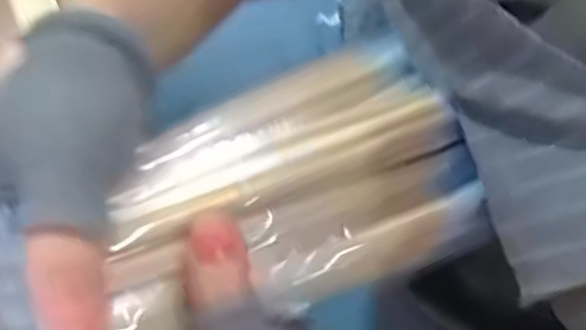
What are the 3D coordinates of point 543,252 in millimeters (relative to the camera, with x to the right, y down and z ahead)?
(86, 30, 248)

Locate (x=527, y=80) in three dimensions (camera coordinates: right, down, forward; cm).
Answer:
(7.7, -2.8, 23.7)

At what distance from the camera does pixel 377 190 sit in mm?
275

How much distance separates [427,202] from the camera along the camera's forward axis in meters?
0.28

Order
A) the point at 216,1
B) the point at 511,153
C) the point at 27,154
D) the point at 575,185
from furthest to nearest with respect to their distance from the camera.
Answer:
the point at 216,1 → the point at 511,153 → the point at 575,185 → the point at 27,154

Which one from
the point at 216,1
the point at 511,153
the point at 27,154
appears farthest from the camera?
the point at 216,1

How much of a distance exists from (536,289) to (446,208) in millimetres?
50

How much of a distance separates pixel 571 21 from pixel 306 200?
112 millimetres

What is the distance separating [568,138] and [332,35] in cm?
29.6

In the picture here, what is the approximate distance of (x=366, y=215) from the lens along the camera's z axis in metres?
0.27

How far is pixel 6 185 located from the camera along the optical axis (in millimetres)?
204

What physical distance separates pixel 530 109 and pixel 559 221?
0.127ft

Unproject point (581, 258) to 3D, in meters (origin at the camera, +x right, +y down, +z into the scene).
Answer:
(0.093, 0.030, 0.233)

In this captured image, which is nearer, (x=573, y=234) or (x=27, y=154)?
(x=27, y=154)

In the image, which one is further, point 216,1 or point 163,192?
point 216,1

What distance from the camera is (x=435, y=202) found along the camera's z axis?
0.28 meters

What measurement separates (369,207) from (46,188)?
0.405ft

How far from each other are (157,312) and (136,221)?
0.03 meters

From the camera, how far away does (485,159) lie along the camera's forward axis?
0.27 meters

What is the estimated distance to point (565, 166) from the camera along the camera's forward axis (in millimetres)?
235

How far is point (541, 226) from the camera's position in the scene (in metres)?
0.25

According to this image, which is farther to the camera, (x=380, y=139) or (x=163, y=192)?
(x=380, y=139)

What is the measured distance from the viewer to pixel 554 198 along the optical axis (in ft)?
0.79
